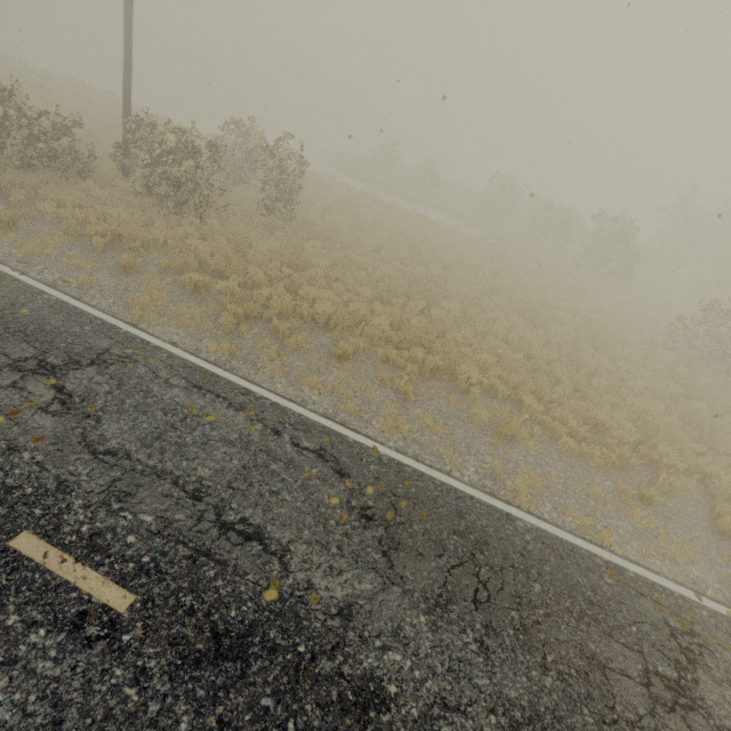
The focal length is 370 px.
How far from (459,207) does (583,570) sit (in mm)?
26916

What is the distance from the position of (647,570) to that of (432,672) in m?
4.35

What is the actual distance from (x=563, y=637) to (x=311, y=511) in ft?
11.9

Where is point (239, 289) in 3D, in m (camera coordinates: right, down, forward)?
(-3.13, -1.89, 9.08)

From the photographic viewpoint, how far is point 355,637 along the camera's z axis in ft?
13.3

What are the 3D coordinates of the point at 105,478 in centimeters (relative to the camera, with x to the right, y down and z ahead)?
(-336, 145, 473)

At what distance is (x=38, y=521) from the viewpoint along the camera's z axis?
4.14 m

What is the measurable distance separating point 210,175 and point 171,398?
32.4ft

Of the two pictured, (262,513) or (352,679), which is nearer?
(352,679)

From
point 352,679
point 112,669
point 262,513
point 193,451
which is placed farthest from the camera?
point 193,451

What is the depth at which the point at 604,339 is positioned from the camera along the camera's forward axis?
1348 centimetres

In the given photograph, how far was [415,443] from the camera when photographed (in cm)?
706

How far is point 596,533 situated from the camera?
21.2ft

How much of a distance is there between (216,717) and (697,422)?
1306 centimetres

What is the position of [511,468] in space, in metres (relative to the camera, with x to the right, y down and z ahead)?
(2.88, 2.04, 7.23)

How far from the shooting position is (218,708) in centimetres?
334

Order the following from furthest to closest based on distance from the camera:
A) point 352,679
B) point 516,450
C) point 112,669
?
point 516,450, point 352,679, point 112,669

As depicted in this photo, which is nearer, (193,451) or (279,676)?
(279,676)

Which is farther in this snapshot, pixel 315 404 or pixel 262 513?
pixel 315 404

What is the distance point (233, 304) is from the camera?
27.7 feet

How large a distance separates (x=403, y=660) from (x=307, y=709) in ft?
3.61

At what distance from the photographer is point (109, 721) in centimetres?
312

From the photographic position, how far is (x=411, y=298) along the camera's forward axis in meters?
12.1
